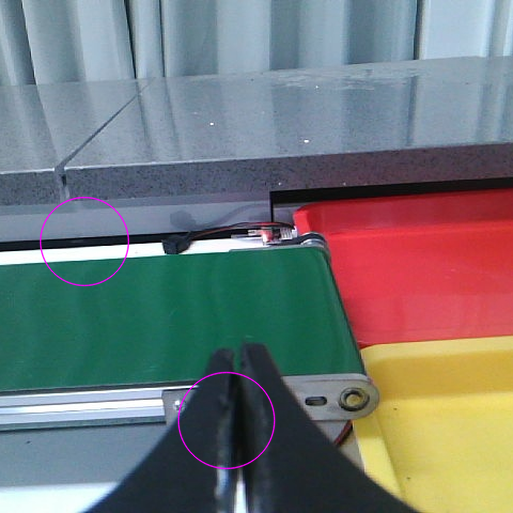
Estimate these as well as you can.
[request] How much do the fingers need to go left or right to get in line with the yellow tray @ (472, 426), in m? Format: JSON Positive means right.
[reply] {"right_m": 0.141}
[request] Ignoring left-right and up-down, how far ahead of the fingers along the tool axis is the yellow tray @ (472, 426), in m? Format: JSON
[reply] {"value_m": 0.159}
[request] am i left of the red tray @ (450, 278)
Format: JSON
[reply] {"value": true}
